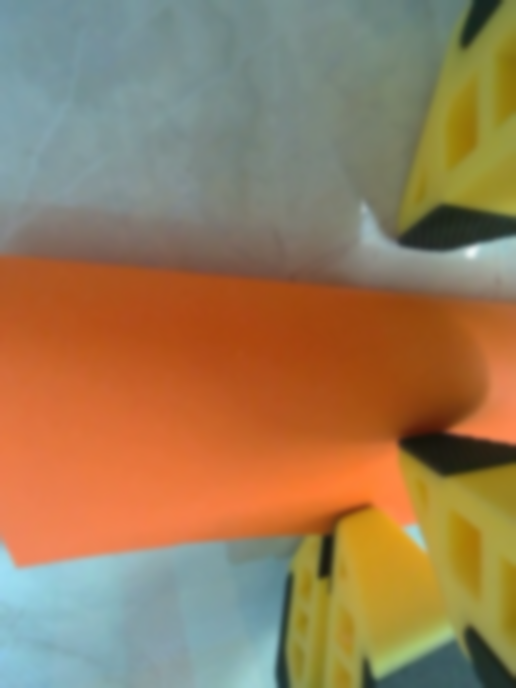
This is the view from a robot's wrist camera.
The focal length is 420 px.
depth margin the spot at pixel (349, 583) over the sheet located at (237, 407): 2.4 cm.
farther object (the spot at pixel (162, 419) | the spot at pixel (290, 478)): The spot at pixel (290, 478).
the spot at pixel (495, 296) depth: 11.1 cm.
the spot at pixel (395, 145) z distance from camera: 7.8 cm.
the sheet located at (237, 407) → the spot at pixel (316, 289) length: 3.0 cm.
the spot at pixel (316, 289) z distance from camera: 8.8 cm.
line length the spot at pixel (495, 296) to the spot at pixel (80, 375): 10.3 cm.
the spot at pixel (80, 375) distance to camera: 7.6 cm.
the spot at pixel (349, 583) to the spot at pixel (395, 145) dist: 10.8 cm.
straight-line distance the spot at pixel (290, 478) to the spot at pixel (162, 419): 4.0 cm.
